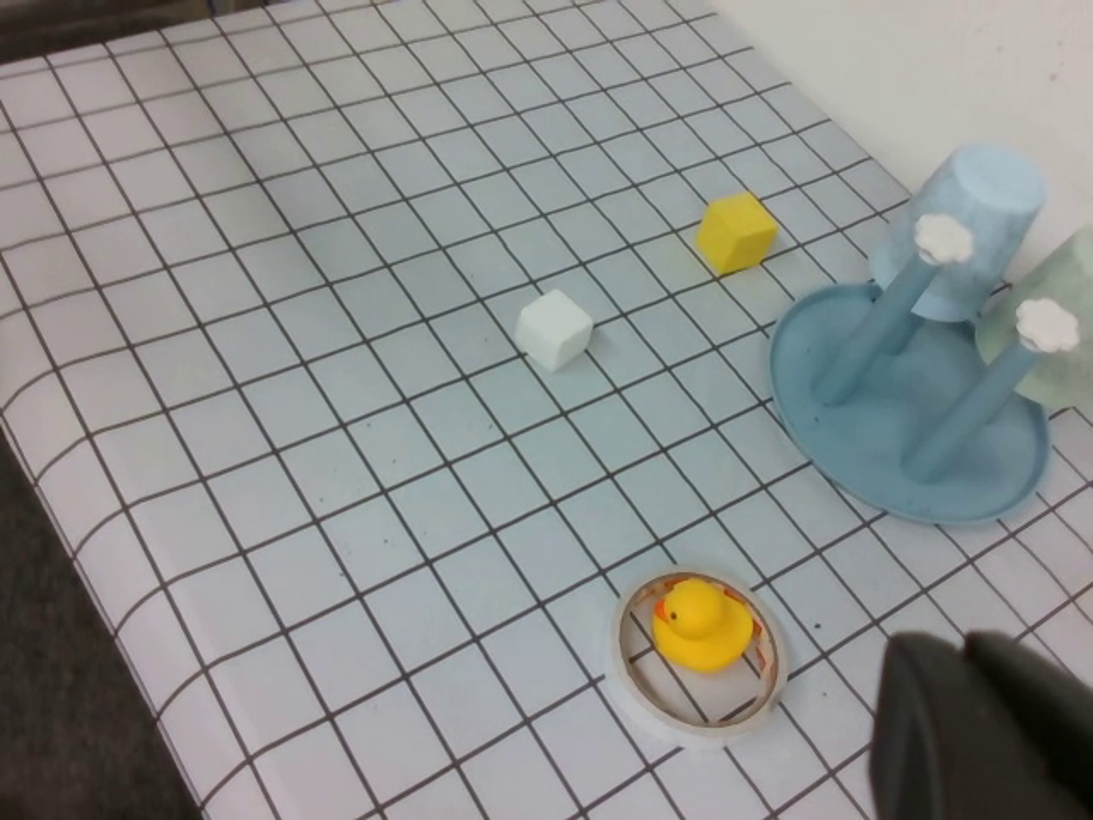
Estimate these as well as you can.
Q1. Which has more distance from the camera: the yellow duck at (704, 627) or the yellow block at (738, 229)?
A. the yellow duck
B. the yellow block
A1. B

